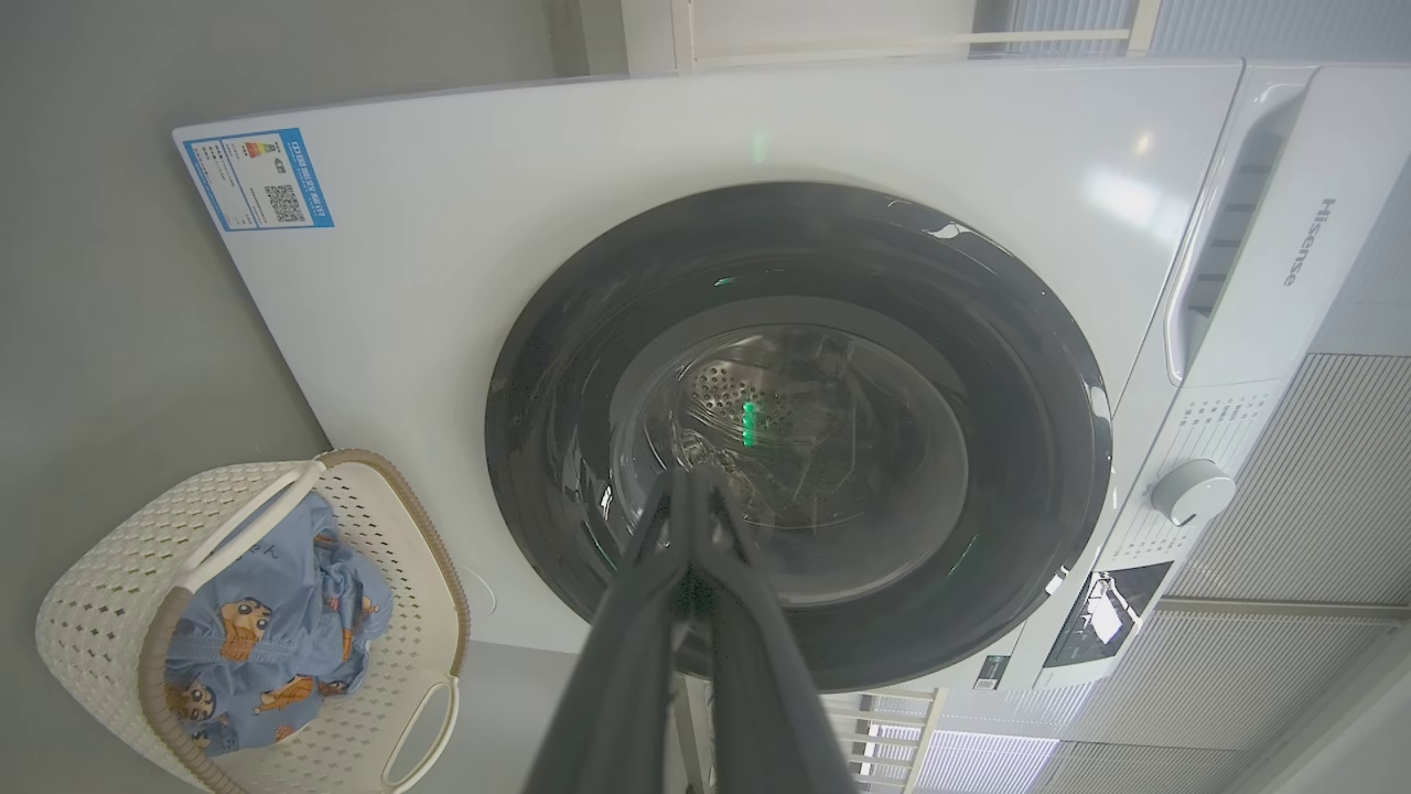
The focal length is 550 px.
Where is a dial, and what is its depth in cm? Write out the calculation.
Position in the image: (1191, 491)
Endpoints: (1167, 518), (1219, 467)
Size in pixels = sqrt((1219 - 1167)^2 + (518 - 467)^2) = 73 px
Actual size ≈ 4.9 cm
Distance from the camera = focal length * actual size / size in pixels = 550 * 4.9 / 73 = 36.9 cm
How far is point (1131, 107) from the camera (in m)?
0.275
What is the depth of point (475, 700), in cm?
79.0
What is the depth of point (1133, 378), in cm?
35.0
